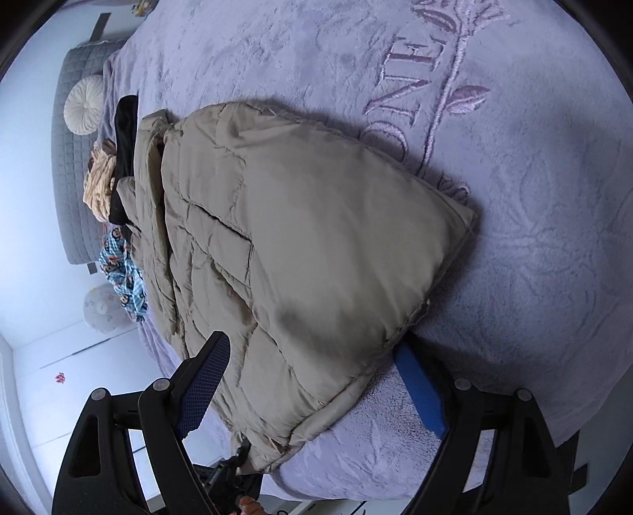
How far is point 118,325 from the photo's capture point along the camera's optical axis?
1.777 m

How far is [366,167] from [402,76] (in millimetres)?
54

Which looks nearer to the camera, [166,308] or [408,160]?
[408,160]

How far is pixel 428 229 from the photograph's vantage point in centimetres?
6.7

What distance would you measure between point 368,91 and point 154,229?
1.058 ft

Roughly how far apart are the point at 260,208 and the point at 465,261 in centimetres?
9.3

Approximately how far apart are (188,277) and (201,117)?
0.551 ft

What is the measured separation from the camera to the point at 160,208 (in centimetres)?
27.6

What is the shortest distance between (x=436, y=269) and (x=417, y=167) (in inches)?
1.87

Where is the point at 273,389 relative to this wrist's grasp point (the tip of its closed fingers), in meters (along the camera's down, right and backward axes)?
(0.045, -0.026, -0.024)

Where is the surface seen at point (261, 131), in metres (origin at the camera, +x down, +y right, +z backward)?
(-0.075, -0.026, -0.115)

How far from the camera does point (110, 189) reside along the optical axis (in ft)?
2.432

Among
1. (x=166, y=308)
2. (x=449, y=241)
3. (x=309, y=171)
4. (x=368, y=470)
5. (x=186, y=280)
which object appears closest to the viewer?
(x=449, y=241)

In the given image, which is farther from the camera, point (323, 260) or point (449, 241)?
point (323, 260)

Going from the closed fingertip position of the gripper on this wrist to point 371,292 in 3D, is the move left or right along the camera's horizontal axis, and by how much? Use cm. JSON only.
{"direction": "right", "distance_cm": 2.0}

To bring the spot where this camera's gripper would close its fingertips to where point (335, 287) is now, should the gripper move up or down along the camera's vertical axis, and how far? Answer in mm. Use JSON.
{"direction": "up", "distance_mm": 31}

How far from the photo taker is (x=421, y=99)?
0.075 metres

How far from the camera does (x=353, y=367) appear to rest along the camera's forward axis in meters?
0.096

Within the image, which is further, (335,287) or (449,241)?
(335,287)

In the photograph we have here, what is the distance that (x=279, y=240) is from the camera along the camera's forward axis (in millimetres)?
107

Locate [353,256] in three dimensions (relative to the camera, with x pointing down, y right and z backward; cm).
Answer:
(-0.5, 1.5, -8.1)

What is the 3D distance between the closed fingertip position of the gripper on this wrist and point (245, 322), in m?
0.056

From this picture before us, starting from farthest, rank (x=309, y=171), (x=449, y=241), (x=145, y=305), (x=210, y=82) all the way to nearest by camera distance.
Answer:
(x=145, y=305) → (x=210, y=82) → (x=309, y=171) → (x=449, y=241)

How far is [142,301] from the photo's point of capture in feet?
2.550

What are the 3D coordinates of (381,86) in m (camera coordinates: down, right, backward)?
(-0.087, 0.034, -0.087)

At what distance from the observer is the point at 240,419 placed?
0.283 m

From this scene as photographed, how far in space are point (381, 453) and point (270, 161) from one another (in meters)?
0.182
